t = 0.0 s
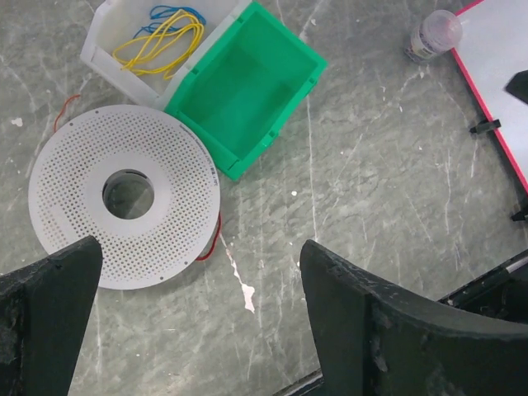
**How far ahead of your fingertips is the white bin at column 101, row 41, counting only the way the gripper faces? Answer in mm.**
332 mm

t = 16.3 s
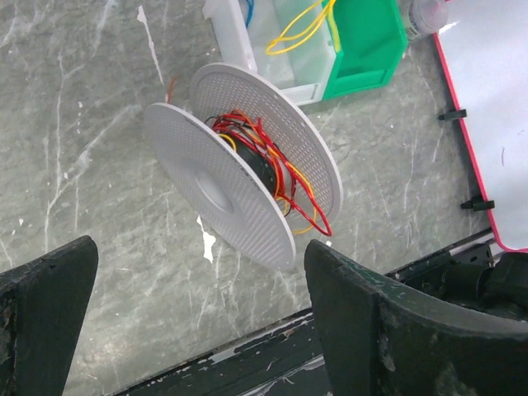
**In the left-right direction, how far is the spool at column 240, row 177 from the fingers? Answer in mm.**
25 mm to the right

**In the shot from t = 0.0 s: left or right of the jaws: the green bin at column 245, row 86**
right

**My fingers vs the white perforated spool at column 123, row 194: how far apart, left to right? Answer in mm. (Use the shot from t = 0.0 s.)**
108 mm to the left

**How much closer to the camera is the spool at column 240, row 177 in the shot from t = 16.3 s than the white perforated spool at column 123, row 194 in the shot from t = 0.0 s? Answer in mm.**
177 mm

